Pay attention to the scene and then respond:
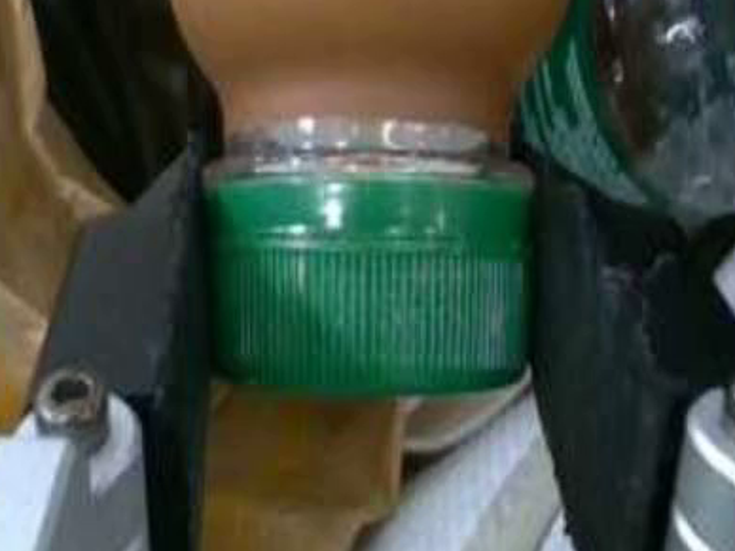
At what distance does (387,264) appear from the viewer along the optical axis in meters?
0.11

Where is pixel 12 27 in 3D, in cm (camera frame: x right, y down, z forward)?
(-7.5, -3.9, 18.8)

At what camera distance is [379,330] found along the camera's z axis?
0.349 feet

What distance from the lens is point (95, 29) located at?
25.6cm

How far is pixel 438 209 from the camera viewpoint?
107 millimetres

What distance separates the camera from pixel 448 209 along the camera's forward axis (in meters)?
0.11

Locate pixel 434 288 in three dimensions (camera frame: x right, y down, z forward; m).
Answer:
(0.007, 0.001, 0.107)

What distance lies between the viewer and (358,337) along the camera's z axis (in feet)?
0.35

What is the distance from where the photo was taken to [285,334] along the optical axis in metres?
0.11

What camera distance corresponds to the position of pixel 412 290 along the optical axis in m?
0.11

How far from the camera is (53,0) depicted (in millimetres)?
249
